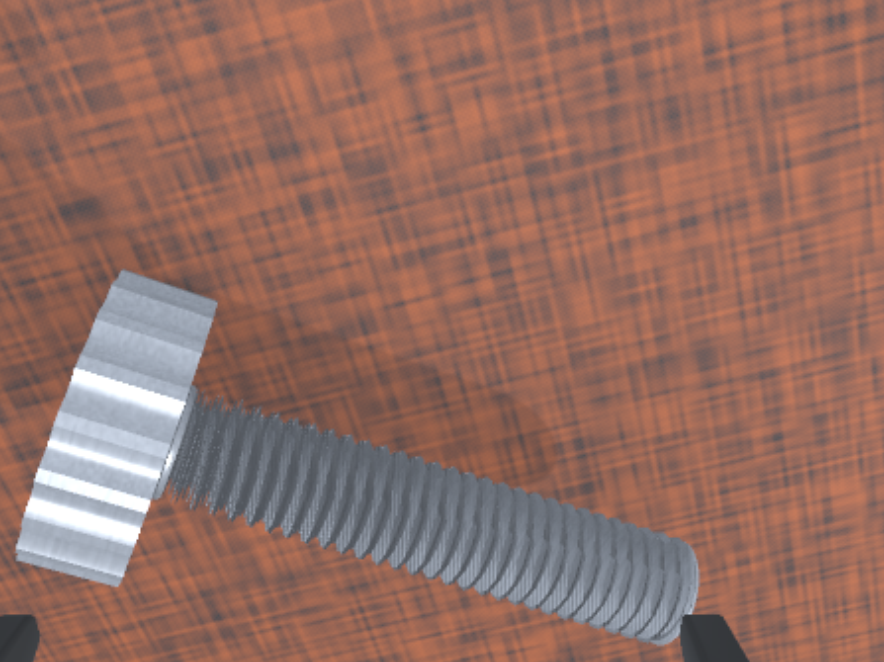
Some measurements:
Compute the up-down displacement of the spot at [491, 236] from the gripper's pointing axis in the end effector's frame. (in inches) About 1.1in up.
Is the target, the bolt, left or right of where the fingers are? Should be left.
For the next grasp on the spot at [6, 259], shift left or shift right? Left.
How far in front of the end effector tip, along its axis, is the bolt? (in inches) Around 1.3in to go.
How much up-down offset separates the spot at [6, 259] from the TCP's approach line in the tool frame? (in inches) Shift 1.0in up to line up.
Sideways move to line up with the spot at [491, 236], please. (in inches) Something like 0.8in to the right.
